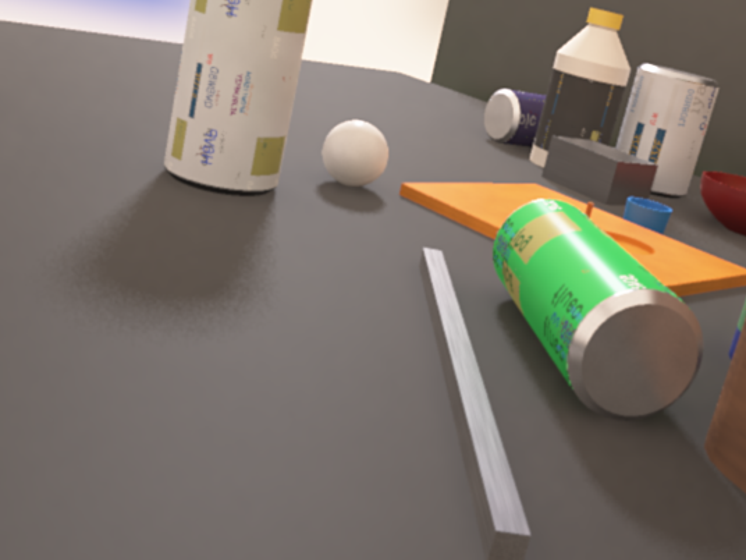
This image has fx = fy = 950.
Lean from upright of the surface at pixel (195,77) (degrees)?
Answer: roughly 0°
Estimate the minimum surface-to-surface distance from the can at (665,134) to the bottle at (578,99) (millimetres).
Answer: roughly 7mm
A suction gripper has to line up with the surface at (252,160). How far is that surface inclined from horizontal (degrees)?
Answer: roughly 90°
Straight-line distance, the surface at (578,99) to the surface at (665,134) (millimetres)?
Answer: roughly 83mm
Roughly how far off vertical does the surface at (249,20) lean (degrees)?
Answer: roughly 0°
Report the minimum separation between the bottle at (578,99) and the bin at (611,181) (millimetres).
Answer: roughly 10mm
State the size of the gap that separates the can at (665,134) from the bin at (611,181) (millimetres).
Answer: roughly 38mm
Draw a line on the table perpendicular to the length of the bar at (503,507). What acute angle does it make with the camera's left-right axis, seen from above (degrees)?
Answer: roughly 6°
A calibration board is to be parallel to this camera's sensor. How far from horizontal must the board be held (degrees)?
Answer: roughly 72°
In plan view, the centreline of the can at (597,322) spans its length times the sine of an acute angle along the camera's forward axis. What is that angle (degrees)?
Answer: roughly 84°
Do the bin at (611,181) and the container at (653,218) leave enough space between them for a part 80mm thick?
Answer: no
